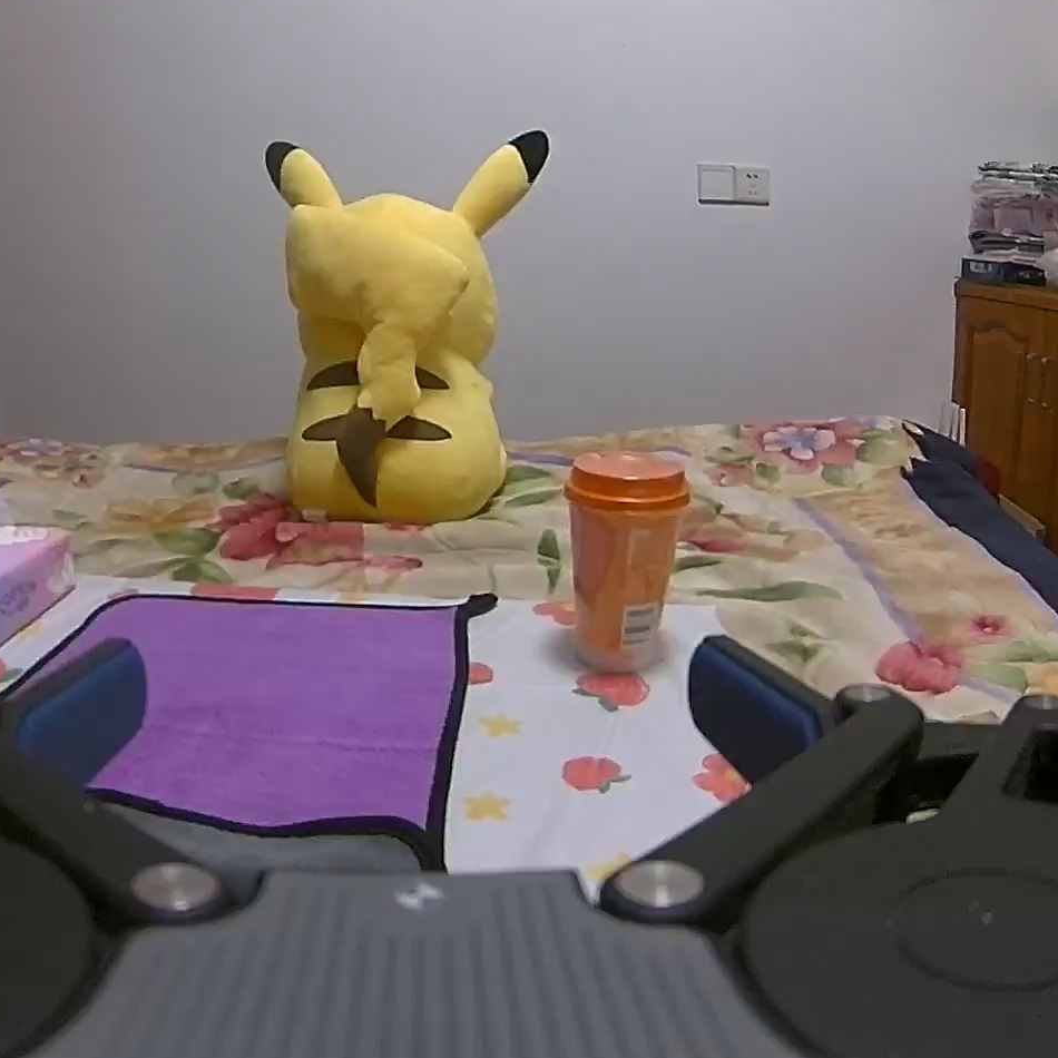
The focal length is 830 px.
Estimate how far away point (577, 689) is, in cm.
50.2
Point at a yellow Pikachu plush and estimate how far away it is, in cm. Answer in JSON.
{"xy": [390, 281], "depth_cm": 80.5}
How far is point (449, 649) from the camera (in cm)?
55.2
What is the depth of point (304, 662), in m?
0.54
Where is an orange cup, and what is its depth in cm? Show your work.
Pixel: (630, 497)
Endpoints: (572, 561), (673, 561)
Size in the image = 673 - 572 = 101 px
True size ~ 6.5 cm
Distance from the camera = focal length * true size / size in the image = 830 * 6.5 / 101 = 53.4 cm
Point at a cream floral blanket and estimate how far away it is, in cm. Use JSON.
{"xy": [822, 562], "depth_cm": 70.6}
